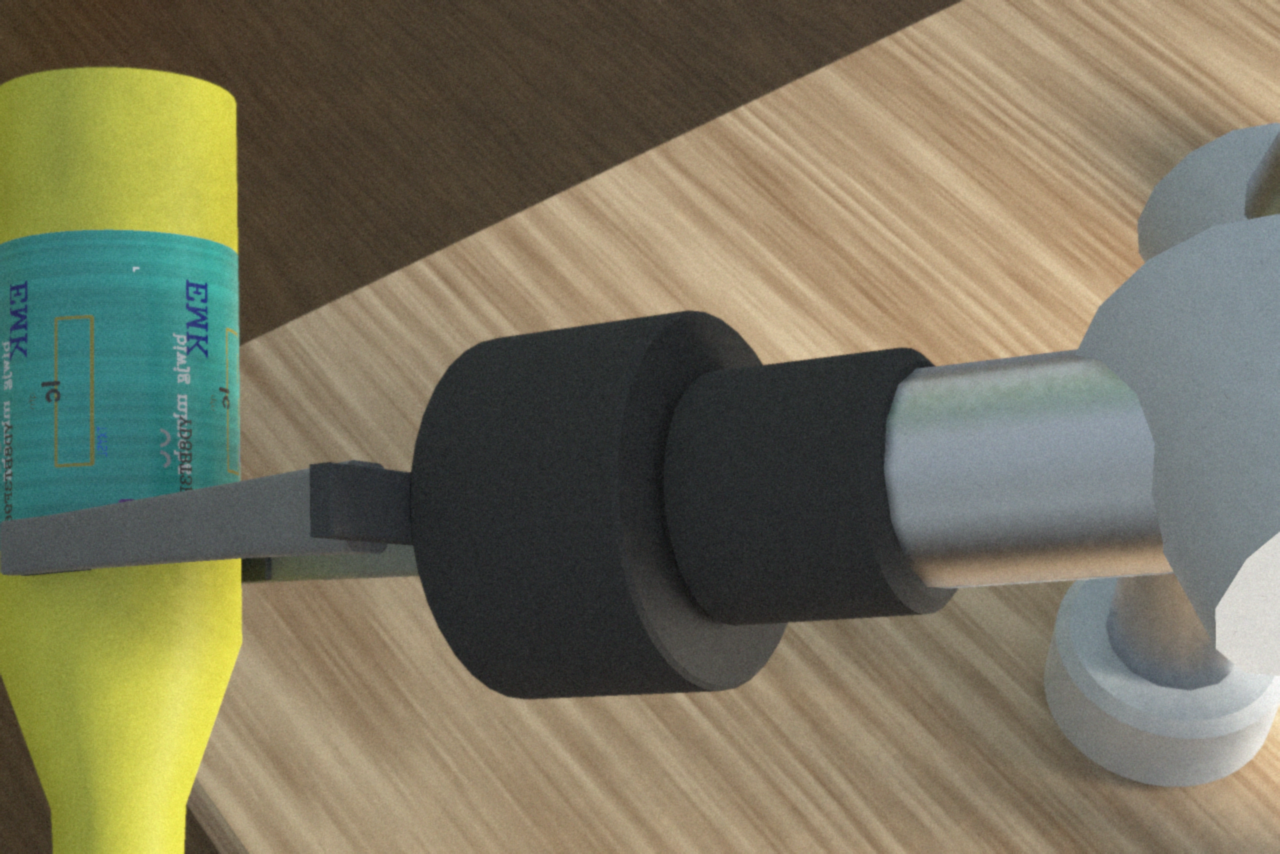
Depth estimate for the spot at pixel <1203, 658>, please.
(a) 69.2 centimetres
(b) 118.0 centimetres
(a) 69.2 centimetres

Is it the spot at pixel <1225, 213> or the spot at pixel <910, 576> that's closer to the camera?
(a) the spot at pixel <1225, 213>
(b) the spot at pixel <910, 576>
(b) the spot at pixel <910, 576>

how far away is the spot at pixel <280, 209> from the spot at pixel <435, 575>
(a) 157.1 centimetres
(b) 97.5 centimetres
(a) 157.1 centimetres

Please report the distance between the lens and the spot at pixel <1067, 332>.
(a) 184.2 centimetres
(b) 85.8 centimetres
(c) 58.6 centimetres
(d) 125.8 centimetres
(b) 85.8 centimetres

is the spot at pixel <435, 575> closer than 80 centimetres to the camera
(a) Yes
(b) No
(a) Yes

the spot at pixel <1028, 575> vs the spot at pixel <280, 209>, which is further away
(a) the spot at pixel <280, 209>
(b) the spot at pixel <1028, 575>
(a) the spot at pixel <280, 209>

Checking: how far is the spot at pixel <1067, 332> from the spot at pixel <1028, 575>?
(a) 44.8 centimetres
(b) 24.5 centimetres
(a) 44.8 centimetres

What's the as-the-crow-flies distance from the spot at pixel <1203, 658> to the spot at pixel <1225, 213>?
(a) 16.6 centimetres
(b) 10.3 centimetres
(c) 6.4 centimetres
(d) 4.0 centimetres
(a) 16.6 centimetres

